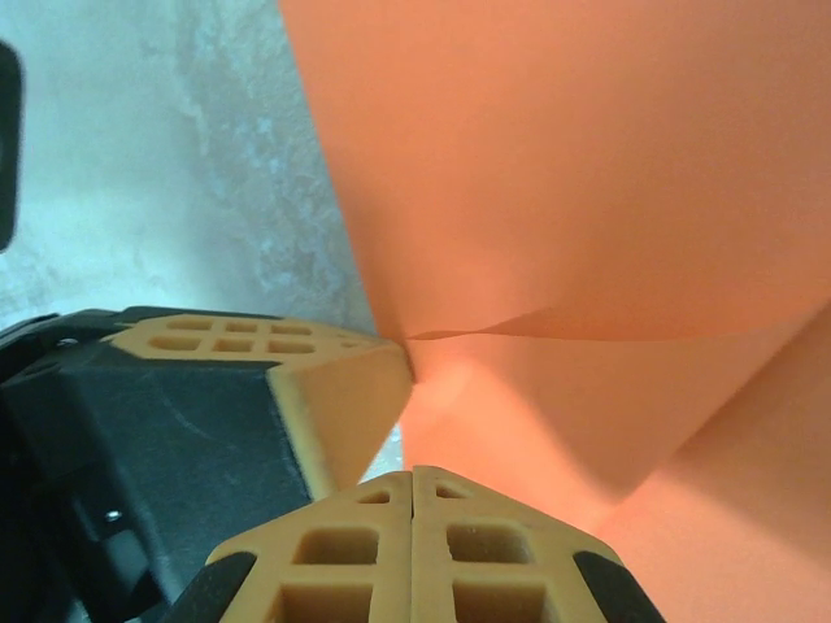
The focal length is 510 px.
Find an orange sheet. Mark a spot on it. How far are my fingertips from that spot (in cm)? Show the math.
Where the fingertips would meet: pixel (416, 492), depth ~ 9.4 cm
Orange sheet: pixel (584, 187), depth ~ 8.7 cm
Ahead = object depth - fingertip depth = 8.7 - 9.4 = -0.7 cm
Right of the fingertips ~ 2.9 cm
Down from the fingertips ~ -5.5 cm
Straight-line distance = sqrt(ahead**2 + right**2 + down**2) = sqrt((-0.7)**2 + 2.9**2 + (-5.5)**2) = 6.3 cm
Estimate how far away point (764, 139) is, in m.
0.07
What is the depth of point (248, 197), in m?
0.15
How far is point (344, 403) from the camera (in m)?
0.11
